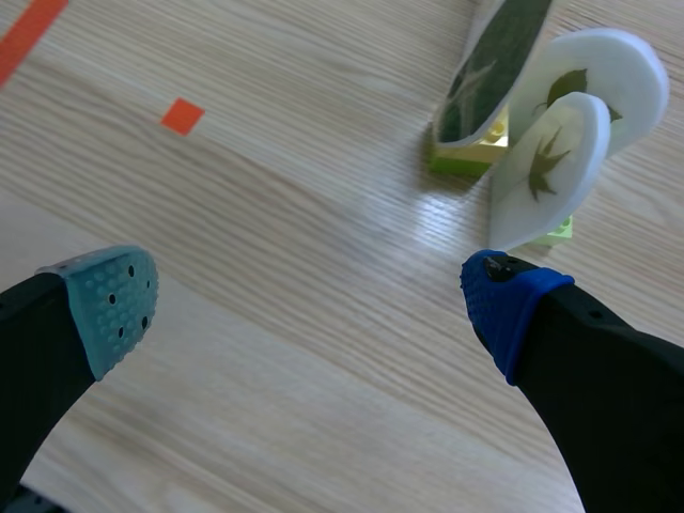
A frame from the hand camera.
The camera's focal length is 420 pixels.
I want to know how far the spot at (227,307) is from the spot at (229,307). Answer in millimeters.

1 millimeter.

distance camera the spot at (227,307)
Answer in millimeters.

230 millimeters.

Is the separation between the spot at (515,252) and the camera under 140 millimeters?

Nope.

